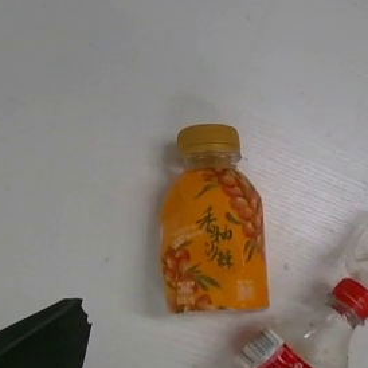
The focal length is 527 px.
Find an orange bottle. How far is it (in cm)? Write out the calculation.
Position in the image: (214, 238)
Edges: (205, 124), (216, 309)
Size in pixels = √((216 - 205)² + (309 - 124)²) = 185 px
True size ≈ 11.3 cm
Distance = focal length × true size / size in pixels = 527 × 11.3 / 185 = 32.2 cm
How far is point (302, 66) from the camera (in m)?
0.38
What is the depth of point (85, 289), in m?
0.34
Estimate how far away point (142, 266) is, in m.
0.35
